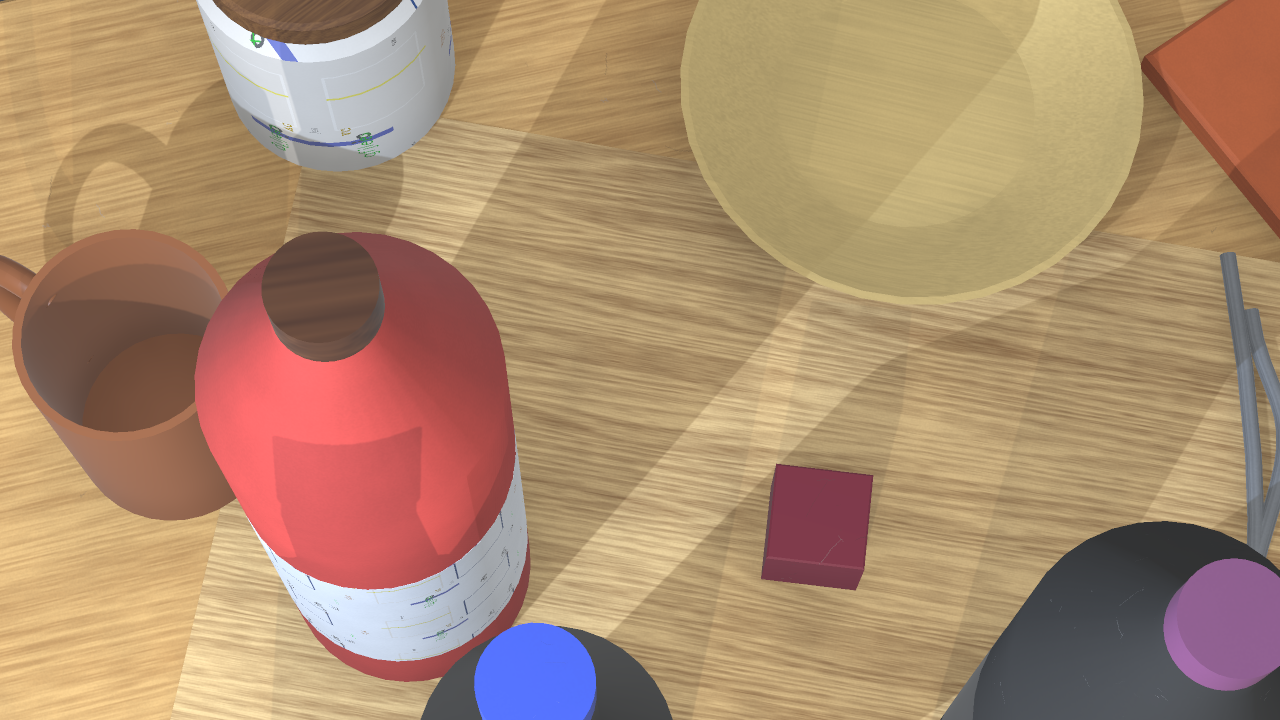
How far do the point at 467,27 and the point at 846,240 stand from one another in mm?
174

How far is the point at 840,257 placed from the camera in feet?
3.187

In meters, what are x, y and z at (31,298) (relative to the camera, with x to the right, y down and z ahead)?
(-0.204, -0.021, 0.866)

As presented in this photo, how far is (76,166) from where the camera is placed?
0.997m

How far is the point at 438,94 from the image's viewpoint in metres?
0.981

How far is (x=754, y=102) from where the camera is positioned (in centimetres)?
99.8

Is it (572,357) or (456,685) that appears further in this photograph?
(572,357)

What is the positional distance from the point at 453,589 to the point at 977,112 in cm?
31.3

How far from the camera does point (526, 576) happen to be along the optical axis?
93.1 cm

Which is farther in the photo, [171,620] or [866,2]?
[866,2]

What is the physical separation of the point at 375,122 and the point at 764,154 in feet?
0.494

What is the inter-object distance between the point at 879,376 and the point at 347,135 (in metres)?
0.219

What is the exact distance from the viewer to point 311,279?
2.147 ft

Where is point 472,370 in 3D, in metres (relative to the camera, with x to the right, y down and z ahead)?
(-0.046, 0.003, 0.713)

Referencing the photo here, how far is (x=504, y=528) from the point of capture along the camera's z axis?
821 millimetres

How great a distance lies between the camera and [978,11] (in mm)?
1016

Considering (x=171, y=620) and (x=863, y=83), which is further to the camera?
(x=863, y=83)

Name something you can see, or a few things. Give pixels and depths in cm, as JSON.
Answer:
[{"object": "bottle", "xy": [372, 447], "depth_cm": 69.4}, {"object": "block", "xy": [817, 527], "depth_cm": 92.0}]
